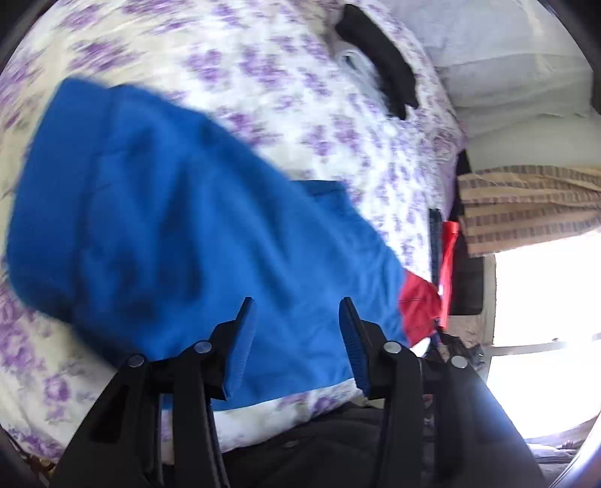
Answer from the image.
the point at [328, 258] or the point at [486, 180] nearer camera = point at [328, 258]
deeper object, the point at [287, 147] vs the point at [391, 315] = point at [391, 315]
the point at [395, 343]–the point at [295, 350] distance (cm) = 12.2
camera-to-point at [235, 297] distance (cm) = 14.7
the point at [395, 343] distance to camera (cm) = 7.4
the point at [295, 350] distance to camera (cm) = 17.9
